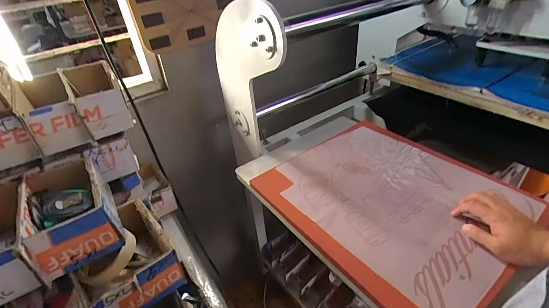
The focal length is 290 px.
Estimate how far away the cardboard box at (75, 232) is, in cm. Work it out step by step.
Endpoints: (17, 248), (113, 200)
Physical size ~ 15.6 cm
Size in pixels = sqrt((113 - 17)**2 + (248 - 200)**2) = 107 px
Depth = focal length * physical size / size in pixels = 290 * 15.6 / 107 = 42.3 cm
